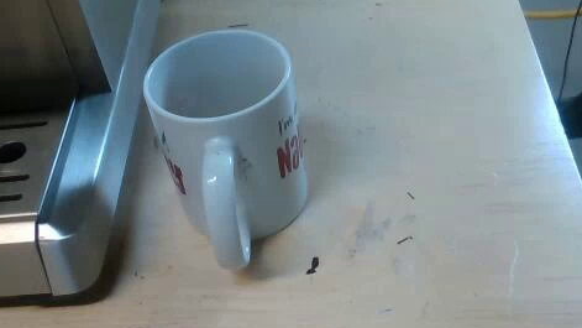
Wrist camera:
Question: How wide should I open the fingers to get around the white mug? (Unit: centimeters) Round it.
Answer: 7

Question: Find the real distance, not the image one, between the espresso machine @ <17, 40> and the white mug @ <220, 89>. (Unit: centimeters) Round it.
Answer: 12

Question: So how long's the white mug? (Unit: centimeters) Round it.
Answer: 12

